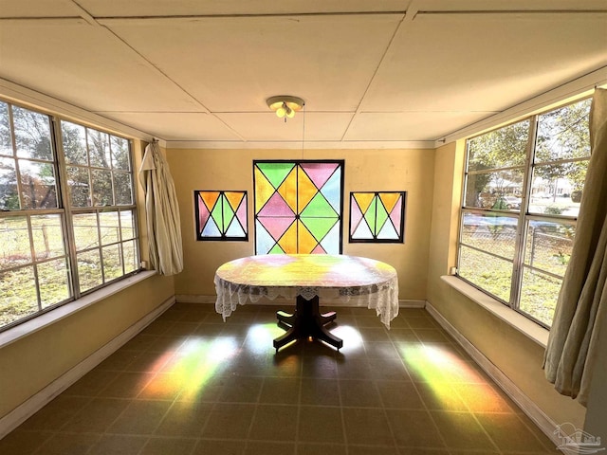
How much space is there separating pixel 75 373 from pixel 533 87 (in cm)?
383

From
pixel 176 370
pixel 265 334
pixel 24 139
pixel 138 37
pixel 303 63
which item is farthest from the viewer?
pixel 265 334

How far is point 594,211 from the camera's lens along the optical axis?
1161 millimetres

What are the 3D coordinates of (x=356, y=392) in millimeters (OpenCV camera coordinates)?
(398, 1252, 1892)

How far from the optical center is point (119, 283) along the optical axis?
8.28 feet

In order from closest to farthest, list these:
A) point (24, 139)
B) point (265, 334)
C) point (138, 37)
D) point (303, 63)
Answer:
point (138, 37) → point (303, 63) → point (24, 139) → point (265, 334)

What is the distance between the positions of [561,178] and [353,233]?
2014 millimetres

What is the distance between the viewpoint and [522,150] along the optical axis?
77.7 inches

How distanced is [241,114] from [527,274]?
101 inches

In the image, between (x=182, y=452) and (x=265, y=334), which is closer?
(x=182, y=452)

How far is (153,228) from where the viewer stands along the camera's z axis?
284 centimetres

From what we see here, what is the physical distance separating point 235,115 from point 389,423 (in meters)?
2.53

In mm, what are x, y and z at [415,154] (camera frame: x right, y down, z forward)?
(1412, -924, 3143)

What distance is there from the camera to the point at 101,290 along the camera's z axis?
2.34 m

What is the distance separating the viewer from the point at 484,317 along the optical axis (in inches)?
86.0

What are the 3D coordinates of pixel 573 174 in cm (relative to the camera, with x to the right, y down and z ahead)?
(171, -33, 158)

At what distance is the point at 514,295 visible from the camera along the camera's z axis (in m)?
2.00

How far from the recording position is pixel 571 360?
3.82ft

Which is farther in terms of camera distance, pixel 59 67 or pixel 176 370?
pixel 176 370

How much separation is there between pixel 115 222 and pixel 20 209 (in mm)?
858

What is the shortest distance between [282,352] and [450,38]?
8.28 ft

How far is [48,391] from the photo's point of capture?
5.83ft
